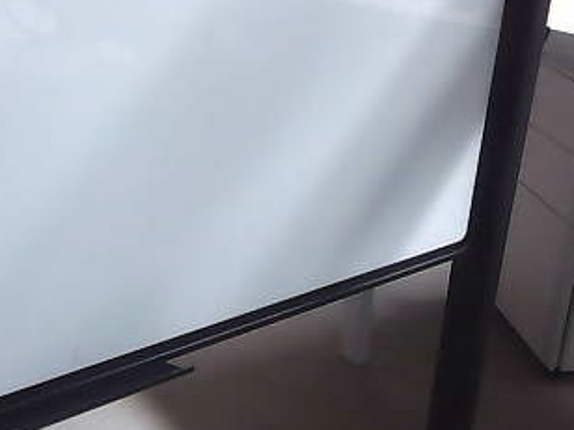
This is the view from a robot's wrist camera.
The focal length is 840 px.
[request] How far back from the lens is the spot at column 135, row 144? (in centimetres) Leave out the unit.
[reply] 51.3
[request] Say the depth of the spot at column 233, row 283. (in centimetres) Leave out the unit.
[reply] 60.5
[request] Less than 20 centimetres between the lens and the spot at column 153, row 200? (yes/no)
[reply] No.
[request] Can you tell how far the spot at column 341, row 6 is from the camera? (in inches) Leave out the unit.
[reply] 22.8
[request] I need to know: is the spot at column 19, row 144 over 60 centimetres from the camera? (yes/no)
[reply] No.
